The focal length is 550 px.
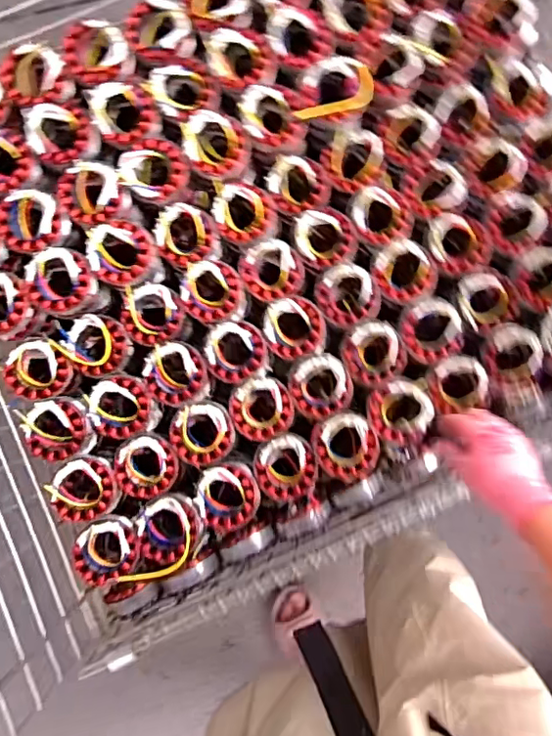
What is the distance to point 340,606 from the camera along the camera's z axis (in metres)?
1.19

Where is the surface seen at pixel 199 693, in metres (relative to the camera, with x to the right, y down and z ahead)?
(-0.159, 0.681, 1.209)

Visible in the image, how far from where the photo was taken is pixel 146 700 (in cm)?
117.6

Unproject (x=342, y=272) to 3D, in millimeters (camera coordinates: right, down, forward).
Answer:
(94, -137, 763)

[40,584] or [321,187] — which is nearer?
[40,584]

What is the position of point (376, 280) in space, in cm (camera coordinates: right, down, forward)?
(14.4, -12.7, 77.2)

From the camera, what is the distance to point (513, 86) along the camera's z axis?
77.7cm

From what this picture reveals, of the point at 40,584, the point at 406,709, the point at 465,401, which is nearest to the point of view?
the point at 406,709

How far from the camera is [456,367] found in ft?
2.48

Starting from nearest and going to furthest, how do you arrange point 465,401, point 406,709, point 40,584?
1. point 406,709
2. point 40,584
3. point 465,401

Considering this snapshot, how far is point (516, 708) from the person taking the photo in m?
0.54

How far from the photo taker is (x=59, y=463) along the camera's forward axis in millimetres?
774

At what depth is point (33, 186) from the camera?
76.4cm

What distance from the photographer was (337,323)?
772 millimetres

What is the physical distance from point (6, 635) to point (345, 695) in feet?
1.15

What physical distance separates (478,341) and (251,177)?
1.364 ft

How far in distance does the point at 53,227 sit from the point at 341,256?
0.40 m

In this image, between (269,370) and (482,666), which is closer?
(482,666)

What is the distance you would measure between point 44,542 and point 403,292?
0.58 meters

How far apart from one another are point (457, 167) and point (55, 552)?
75.8cm

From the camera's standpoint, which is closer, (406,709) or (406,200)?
(406,709)

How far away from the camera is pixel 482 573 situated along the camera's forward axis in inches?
49.08

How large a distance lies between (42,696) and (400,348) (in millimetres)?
583
